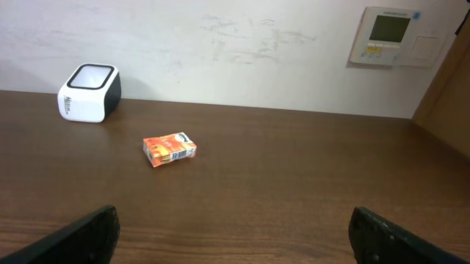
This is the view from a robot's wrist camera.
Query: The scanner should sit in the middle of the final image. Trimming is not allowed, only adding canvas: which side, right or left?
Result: left
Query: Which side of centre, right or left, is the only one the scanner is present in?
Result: left
